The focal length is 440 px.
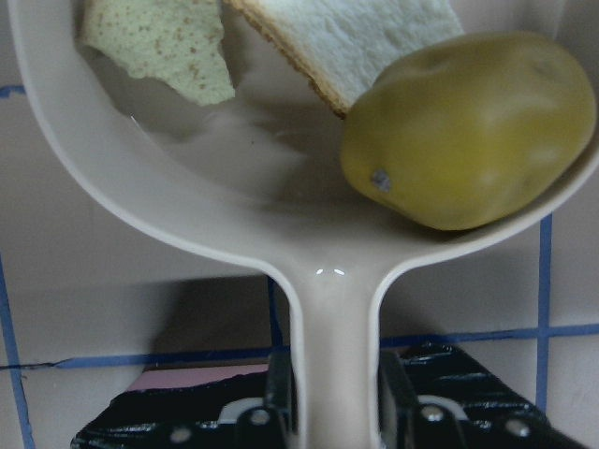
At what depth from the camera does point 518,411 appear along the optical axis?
30.9 centimetres

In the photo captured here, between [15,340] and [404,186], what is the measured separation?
1.299 ft

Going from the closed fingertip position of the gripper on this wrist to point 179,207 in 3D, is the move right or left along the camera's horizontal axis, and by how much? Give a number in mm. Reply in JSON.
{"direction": "left", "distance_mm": 59}

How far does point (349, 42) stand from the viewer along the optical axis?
177mm

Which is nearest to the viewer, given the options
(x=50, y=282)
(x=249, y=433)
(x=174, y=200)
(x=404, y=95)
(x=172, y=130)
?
(x=249, y=433)

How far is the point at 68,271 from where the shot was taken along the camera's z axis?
37.5 cm

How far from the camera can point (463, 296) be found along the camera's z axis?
15.04 inches

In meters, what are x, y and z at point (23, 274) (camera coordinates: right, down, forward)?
(-0.240, 0.043, 0.375)

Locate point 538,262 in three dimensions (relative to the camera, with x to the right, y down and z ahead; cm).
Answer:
(20.7, 3.3, 37.9)

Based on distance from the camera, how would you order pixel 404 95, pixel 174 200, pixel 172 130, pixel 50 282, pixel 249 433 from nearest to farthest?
pixel 249 433
pixel 404 95
pixel 174 200
pixel 172 130
pixel 50 282

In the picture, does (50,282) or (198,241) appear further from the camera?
(50,282)

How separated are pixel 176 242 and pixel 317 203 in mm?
75

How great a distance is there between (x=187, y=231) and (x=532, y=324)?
350 mm

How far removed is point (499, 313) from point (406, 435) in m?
0.306

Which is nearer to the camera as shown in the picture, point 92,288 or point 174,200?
point 174,200

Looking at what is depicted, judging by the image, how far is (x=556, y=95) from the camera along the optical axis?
125 millimetres

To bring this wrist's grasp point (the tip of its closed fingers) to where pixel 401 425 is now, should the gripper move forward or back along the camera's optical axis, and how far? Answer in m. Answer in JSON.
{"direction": "back", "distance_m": 0.040}

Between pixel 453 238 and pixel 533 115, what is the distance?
0.046 metres

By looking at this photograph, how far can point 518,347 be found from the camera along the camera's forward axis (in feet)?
1.270

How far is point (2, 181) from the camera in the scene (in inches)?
14.35

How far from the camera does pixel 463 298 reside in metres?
0.382

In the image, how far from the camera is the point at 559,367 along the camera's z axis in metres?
0.390

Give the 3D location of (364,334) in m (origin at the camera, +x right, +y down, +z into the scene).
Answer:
(0.020, 0.034, 0.135)

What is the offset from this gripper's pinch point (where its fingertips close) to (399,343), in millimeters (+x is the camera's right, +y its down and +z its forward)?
(75, 48, 225)

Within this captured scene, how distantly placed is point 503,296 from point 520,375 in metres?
0.075

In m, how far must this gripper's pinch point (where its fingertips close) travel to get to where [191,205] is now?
0.087

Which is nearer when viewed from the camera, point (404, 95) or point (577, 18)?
point (404, 95)
